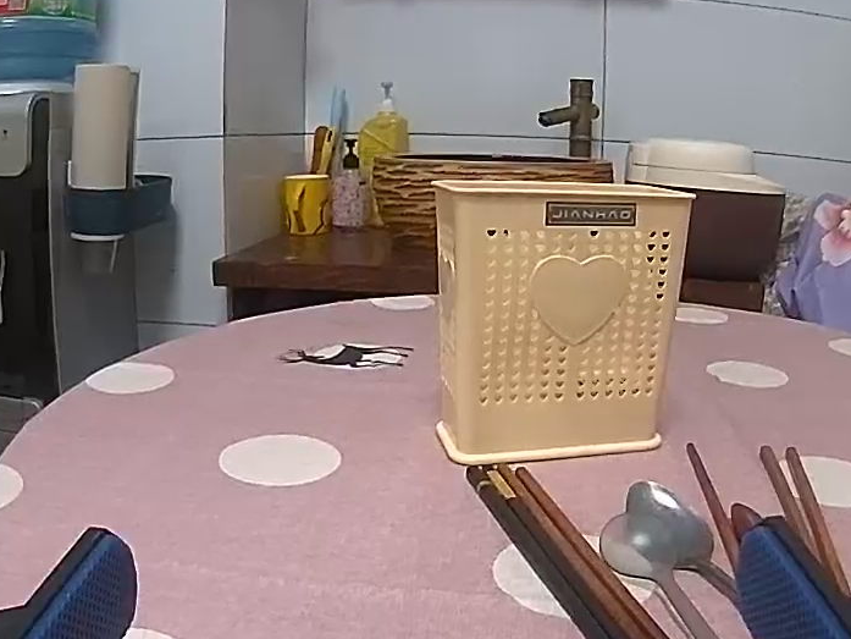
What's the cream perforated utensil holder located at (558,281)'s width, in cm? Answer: approx. 13.8 cm
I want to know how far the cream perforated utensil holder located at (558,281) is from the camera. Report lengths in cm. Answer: approx. 40.8 cm
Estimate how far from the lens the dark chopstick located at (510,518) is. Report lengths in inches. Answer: approx. 14.0 in
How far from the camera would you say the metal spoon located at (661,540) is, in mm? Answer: approx. 324 mm
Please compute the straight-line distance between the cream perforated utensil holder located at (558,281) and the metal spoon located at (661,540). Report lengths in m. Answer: approx. 0.153 m
